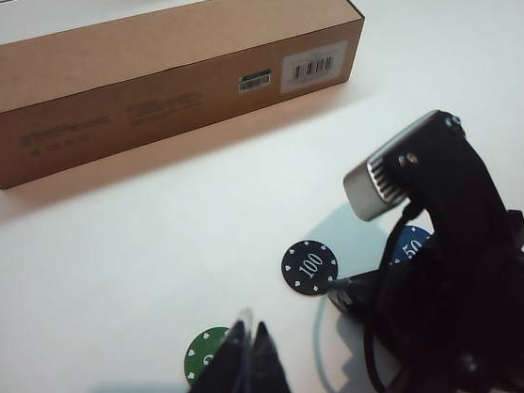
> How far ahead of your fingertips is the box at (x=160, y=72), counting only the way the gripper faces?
Approximately 8.7 in.
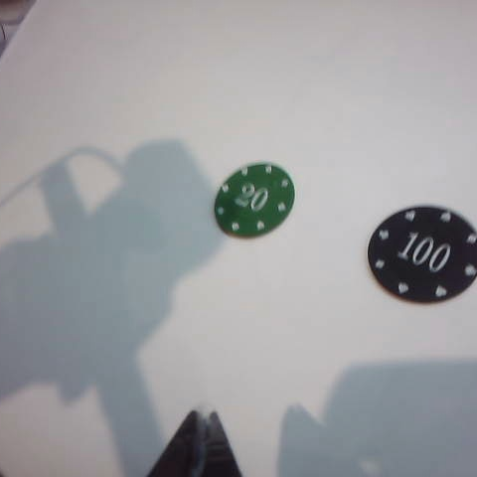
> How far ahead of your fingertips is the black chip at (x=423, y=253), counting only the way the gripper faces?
Approximately 3.1 in.
